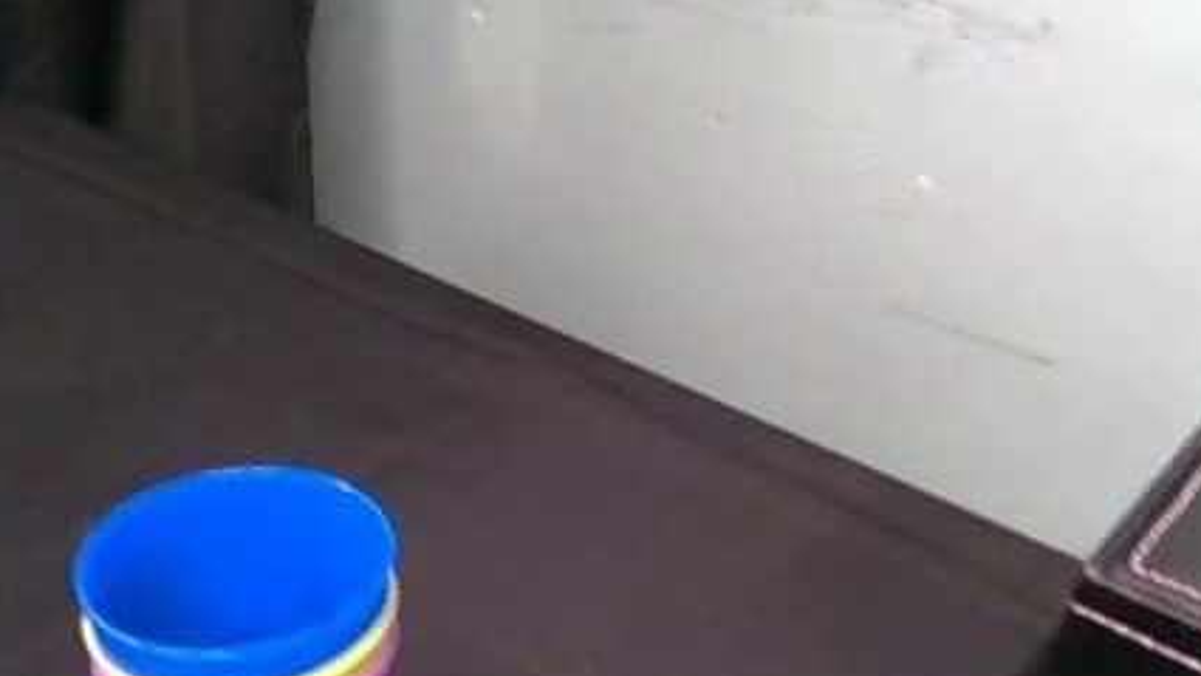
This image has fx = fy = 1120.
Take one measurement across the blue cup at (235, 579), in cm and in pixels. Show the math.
Real size ≈ 6.2 cm
Edge pixels: (74, 579), (391, 579)
Size in the image = 391 - 74 = 317 px
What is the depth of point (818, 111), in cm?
71.3
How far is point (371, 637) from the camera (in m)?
0.23
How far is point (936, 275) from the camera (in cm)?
69.9
